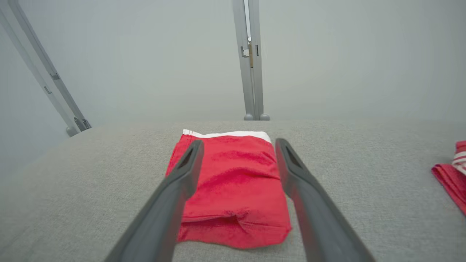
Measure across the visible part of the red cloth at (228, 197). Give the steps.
Physical size ≈ 16.5 cm
Endpoints: (218, 134), (237, 248)
Size in pixels = √((237 − 218)² + (248 − 134)²) = 116 px
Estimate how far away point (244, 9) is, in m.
0.565
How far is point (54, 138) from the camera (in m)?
0.857
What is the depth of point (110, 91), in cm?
88.4
